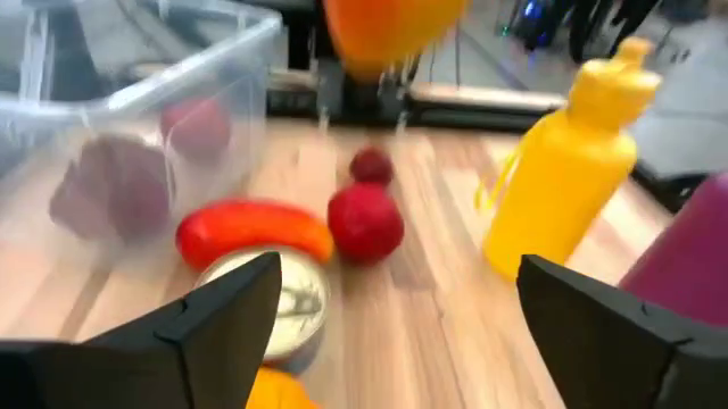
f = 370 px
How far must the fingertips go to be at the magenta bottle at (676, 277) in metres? Approximately 0.263 m.
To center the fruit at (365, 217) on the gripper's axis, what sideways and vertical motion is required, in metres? Left: 0.010 m, down: 0.058 m.
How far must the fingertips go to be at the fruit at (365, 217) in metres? Approximately 0.189 m.
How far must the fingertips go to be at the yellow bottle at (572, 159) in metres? Approximately 0.203 m.
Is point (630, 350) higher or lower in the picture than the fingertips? Lower.
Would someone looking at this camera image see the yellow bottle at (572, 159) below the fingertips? No.
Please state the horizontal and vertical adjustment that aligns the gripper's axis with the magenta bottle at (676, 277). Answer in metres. Right: 0.211 m, down: 0.084 m.
